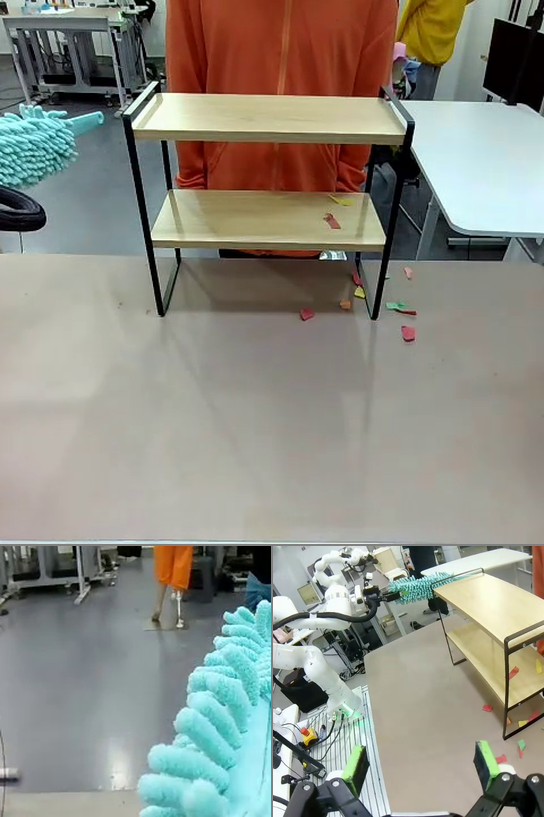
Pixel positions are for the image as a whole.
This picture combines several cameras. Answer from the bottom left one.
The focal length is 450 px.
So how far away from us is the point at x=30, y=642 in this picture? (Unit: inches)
155.9 inches
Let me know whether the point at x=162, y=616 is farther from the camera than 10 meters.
no
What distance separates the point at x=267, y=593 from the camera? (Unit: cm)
359.0 centimeters
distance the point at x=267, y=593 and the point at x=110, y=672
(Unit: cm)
148.6 centimeters
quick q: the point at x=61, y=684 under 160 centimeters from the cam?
no
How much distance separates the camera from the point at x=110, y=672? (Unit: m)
3.268 meters
